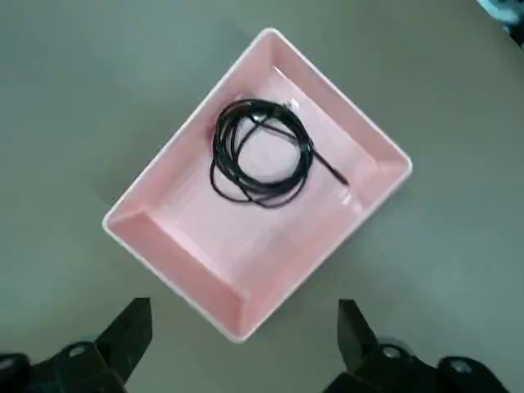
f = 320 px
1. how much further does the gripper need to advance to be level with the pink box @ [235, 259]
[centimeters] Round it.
Approximately 34 centimeters
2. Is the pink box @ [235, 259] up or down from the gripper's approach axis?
Down
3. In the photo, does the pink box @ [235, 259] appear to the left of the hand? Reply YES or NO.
YES
